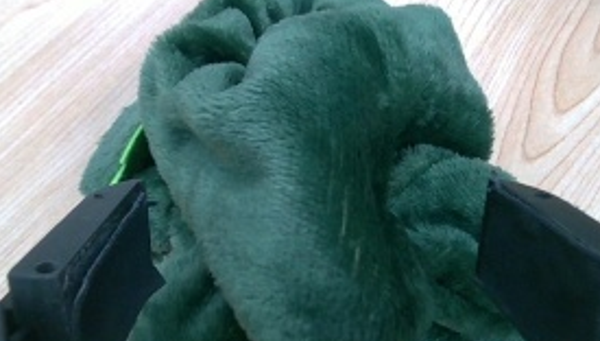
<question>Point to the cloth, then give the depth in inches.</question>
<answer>317,138, 4 inches</answer>
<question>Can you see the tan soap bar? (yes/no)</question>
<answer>No</answer>
